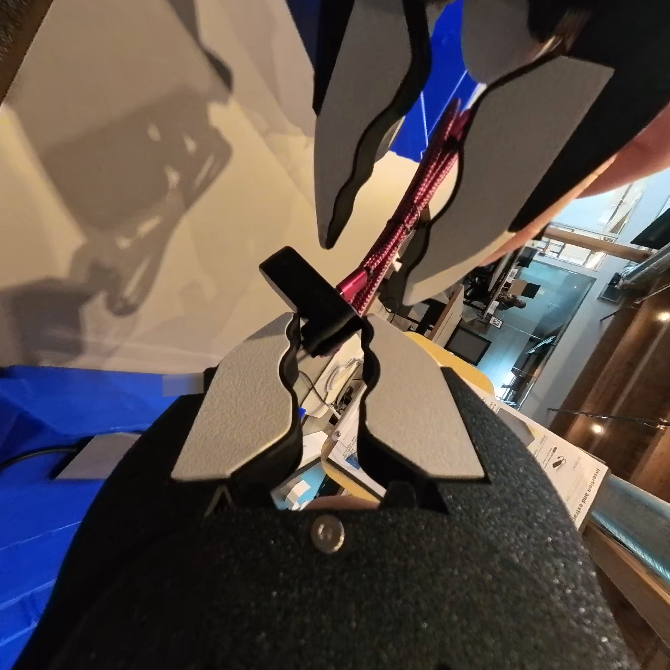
The red metal plug located at <351, 284> and the black hub located at <308, 290> are 2.3 cm apart.
The spot at <354, 190> and the spot at <33, 271> are 22.4 cm apart.
The spot at <169, 23> and the spot at <71, 59> are 6.9 cm apart.
The spot at <322, 149> and the spot at <37, 639> are 14.6 cm apart.
